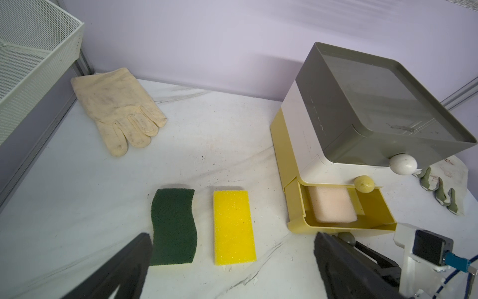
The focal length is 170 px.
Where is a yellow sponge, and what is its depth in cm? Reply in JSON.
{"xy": [233, 227], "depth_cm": 29.7}
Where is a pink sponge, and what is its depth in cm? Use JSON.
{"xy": [332, 204], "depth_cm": 31.1}
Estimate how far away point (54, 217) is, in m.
0.268
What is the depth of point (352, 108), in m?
0.218
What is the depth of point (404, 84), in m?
0.314
